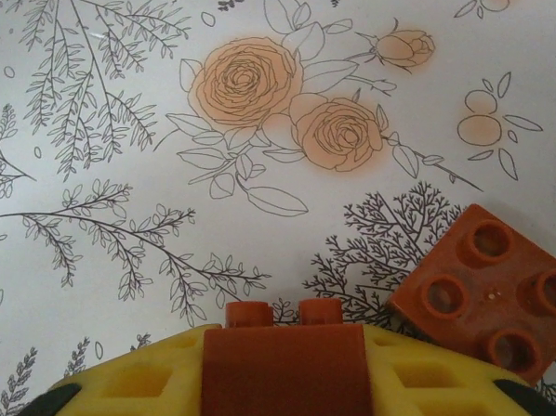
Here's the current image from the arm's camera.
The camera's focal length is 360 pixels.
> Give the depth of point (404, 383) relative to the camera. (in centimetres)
6.9cm
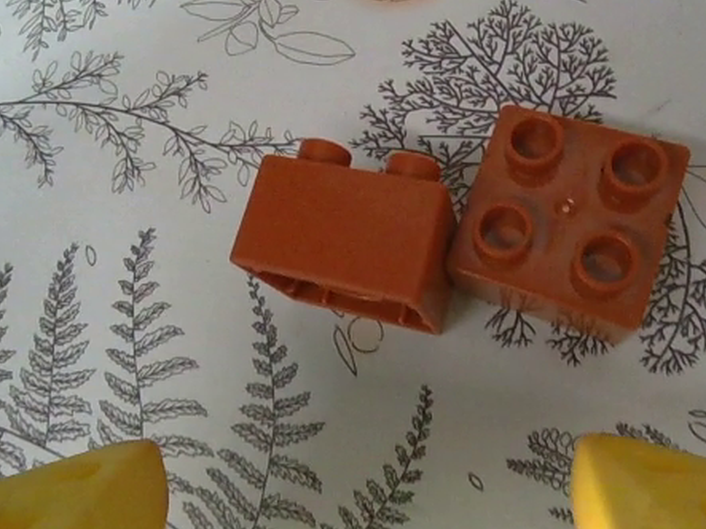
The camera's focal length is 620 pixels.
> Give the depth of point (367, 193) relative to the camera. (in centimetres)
9.7cm
